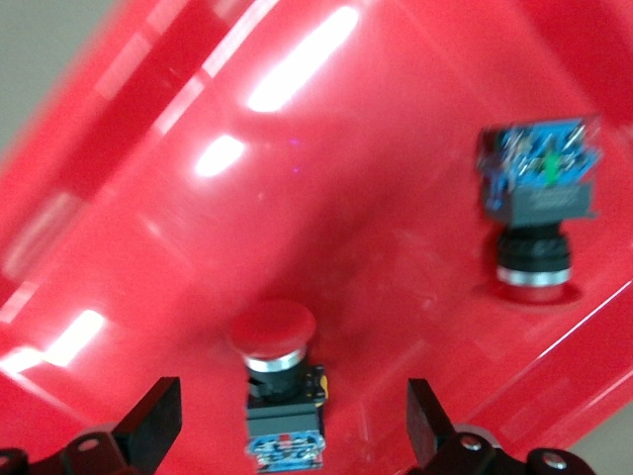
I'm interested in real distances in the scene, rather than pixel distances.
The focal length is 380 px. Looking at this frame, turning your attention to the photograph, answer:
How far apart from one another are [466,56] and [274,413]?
0.176m

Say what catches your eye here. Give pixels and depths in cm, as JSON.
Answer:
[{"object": "tray floor", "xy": [346, 148], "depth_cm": 16.9}]

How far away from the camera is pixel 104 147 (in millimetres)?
150

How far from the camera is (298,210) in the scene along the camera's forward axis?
0.576 feet

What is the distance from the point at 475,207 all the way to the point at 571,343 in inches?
3.61

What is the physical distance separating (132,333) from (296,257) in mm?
91

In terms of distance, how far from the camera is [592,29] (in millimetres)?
145

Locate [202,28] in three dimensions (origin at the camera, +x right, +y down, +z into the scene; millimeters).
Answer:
(-44, -80, 142)

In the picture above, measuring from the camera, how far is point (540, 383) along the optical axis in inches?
7.77

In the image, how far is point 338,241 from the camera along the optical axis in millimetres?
181

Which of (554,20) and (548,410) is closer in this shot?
(554,20)

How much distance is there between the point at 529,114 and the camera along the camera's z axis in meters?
0.169

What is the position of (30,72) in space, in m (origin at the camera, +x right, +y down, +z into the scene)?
(-0.119, -0.070, 0.157)

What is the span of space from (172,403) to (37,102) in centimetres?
13.6

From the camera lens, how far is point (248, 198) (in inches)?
6.82

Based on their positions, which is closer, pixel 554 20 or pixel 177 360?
pixel 554 20

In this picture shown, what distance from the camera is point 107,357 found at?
0.629 feet
